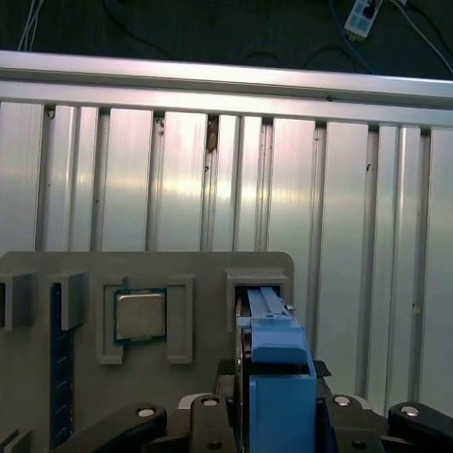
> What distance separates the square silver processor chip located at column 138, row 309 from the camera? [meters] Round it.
Relative to the camera, the square silver processor chip located at column 138, row 309 sits at a depth of 0.25 m.
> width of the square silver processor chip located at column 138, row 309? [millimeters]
The square silver processor chip located at column 138, row 309 has a width of 32 mm.
